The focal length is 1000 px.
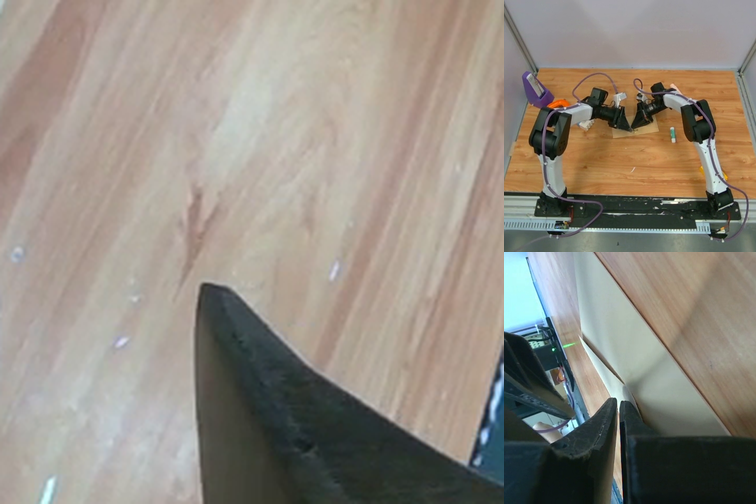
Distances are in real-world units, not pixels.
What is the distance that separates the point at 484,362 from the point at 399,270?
88 millimetres

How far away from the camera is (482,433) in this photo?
42.2cm

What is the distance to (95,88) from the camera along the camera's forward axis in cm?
21.6

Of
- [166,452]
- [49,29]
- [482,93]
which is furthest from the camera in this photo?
[482,93]

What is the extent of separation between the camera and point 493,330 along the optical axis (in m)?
0.420

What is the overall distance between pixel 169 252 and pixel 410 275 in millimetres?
132

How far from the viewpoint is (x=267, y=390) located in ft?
0.340

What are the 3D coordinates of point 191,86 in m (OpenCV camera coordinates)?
(-0.015, -0.041, 0.244)

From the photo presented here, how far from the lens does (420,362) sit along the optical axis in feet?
1.197

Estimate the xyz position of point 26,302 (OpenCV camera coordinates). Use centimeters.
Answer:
(-4.7, 1.1, 20.5)

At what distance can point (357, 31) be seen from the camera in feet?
1.018

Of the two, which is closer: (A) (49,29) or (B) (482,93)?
(A) (49,29)

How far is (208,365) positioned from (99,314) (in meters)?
0.100

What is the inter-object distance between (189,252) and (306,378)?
0.470 feet

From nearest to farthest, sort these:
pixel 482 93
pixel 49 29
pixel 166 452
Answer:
pixel 49 29
pixel 166 452
pixel 482 93

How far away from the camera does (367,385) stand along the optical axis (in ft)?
1.094

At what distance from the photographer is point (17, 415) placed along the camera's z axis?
20.7 centimetres

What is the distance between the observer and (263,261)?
10.92 inches

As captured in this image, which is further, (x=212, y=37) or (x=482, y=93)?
(x=482, y=93)

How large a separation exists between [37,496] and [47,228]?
2.27 inches

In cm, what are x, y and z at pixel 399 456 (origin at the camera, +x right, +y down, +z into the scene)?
(1.2, 1.8, 9.0)

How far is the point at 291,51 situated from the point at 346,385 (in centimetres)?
10.7
